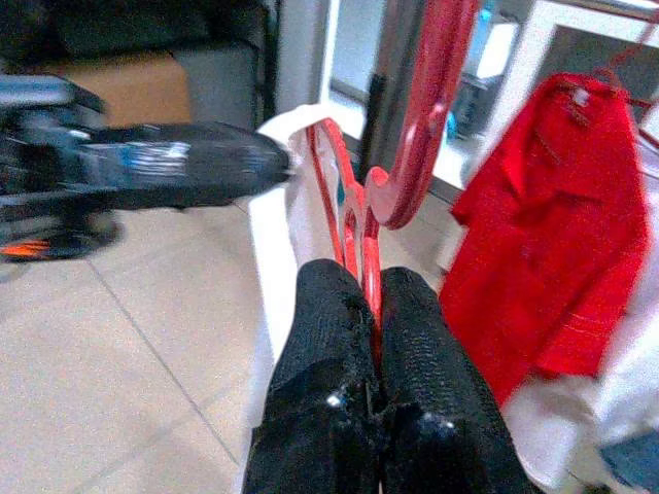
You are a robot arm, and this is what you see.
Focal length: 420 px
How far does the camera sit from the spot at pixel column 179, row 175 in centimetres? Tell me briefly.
Roughly 13.2 centimetres from the viewpoint.
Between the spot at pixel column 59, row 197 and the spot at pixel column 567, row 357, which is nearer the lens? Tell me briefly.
It's the spot at pixel column 59, row 197.
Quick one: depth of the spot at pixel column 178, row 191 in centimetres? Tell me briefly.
Roughly 13.5 centimetres.
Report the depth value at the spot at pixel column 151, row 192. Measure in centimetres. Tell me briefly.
About 13.3 centimetres.
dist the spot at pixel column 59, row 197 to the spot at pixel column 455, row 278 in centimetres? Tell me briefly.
About 68.6 centimetres apart.
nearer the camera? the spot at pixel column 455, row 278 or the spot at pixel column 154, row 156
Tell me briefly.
The spot at pixel column 154, row 156 is closest.
